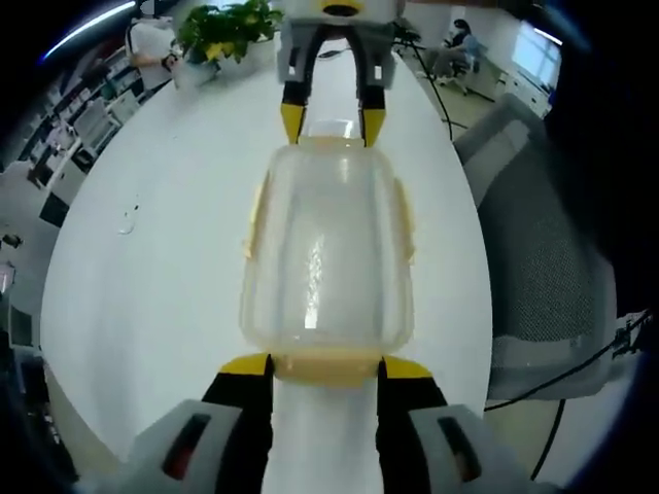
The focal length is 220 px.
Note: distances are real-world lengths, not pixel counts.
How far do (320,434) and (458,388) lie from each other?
0.533 ft

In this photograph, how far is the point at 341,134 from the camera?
0.328 m

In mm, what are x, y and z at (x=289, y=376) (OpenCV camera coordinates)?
(-21, 69, 110)

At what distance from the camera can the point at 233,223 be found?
0.871 feet

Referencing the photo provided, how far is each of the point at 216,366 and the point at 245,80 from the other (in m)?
0.720

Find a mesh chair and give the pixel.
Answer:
[535,226]

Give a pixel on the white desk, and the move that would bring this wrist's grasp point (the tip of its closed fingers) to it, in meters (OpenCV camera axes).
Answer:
(154, 267), offset (-0.249, -0.034, 0.122)

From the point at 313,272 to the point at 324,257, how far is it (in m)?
0.015

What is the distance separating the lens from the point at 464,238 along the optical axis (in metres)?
0.251

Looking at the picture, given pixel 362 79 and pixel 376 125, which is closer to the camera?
pixel 362 79

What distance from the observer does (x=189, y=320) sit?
0.219 metres

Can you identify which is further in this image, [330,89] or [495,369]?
[330,89]

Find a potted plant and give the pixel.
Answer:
(221, 22)

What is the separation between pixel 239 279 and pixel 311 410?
166 millimetres

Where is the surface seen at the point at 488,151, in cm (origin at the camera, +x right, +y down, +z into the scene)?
(29.4, -18.8, 27.8)

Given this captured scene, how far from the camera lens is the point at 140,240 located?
0.265 m

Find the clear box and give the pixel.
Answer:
(326,247)

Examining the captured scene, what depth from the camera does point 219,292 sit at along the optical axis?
23.2cm

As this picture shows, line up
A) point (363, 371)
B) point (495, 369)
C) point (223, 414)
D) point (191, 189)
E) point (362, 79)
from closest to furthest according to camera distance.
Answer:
1. point (223, 414)
2. point (363, 371)
3. point (362, 79)
4. point (495, 369)
5. point (191, 189)

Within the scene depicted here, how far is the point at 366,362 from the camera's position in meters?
0.106

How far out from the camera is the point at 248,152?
0.318 m
